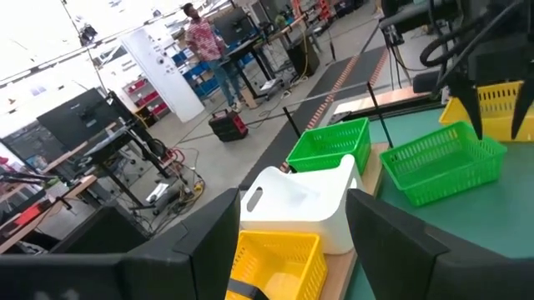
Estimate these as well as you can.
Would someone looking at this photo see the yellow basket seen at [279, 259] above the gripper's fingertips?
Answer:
no
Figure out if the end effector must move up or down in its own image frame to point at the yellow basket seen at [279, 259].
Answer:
down
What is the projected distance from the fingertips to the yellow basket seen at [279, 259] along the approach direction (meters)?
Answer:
0.270 meters
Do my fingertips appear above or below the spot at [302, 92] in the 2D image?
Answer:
below
